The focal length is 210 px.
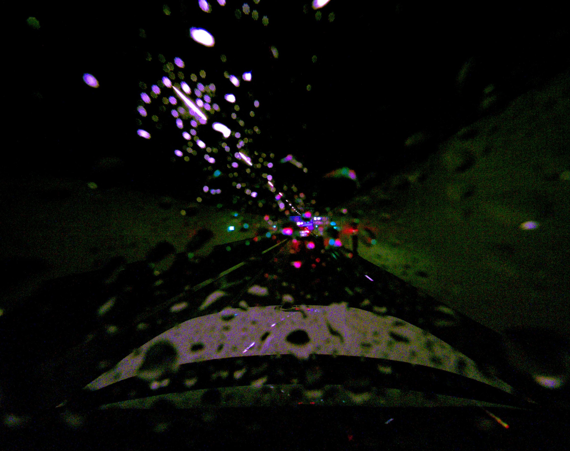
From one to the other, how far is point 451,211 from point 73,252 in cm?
1019

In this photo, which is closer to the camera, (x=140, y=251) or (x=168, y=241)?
(x=140, y=251)

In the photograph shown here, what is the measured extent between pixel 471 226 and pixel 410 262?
2.18 metres

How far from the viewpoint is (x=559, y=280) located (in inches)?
86.8

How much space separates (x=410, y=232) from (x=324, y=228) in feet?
78.3

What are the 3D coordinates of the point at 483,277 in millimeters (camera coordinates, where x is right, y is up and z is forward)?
(2833, -760, 3113)

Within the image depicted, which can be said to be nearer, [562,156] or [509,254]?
[562,156]

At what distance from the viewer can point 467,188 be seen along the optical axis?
133 inches

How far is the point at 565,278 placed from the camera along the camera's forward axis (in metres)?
2.16

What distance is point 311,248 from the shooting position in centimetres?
1439

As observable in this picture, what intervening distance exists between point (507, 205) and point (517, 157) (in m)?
0.59

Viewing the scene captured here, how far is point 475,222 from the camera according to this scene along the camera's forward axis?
323 centimetres

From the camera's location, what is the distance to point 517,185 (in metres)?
2.61

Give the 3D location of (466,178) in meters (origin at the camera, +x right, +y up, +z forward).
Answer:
(2.81, 0.71, 3.37)

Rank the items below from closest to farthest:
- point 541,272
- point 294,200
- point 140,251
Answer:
1. point 541,272
2. point 140,251
3. point 294,200

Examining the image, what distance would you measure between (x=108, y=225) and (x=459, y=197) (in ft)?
34.4

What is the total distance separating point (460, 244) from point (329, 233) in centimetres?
1967

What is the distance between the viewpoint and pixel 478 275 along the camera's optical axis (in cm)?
320

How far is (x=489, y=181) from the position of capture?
117 inches

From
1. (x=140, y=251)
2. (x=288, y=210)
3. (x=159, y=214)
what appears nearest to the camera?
(x=140, y=251)

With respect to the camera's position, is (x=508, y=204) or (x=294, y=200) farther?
(x=294, y=200)

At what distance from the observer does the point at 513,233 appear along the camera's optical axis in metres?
2.66

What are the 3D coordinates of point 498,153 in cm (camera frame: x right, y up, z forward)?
(278, 93, 283)
